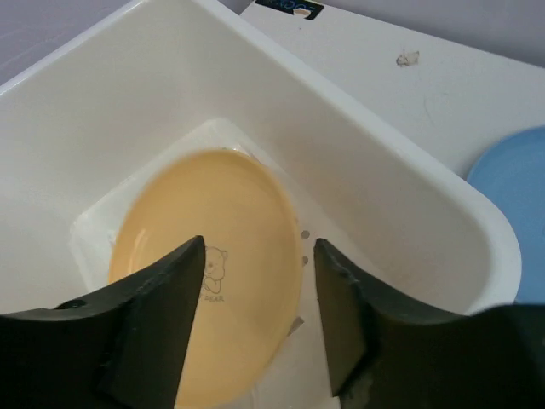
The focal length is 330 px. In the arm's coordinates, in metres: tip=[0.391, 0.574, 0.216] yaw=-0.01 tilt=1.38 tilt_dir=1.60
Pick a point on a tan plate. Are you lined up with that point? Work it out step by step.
Tan plate: pixel (218, 195)
Going straight down, the gripper lands at: (302, 316)
Gap right in the picture ≈ -0.056 m
Gap up in the picture ≈ 0.081 m
Picture right, in the arm's axes = (cos(yaw), sin(yaw)) = (cos(-0.01), sin(-0.01)) = (1.000, -0.010)
Picture up, in the arm's axes = (-sin(yaw), cos(yaw)) = (0.010, 1.000)
Move = gap right · picture right + gap up · picture up = -0.056 · (1.000, -0.010) + 0.081 · (0.010, 1.000) = (-0.055, 0.082) m
Goal = tip + move = (0.391, 0.574) + (-0.055, 0.082) = (0.336, 0.656) m
Length of the move = √((-0.055)² + 0.082²) = 0.099 m
Lined up (within 0.02 m)? 0.099 ≥ 0.02, so no
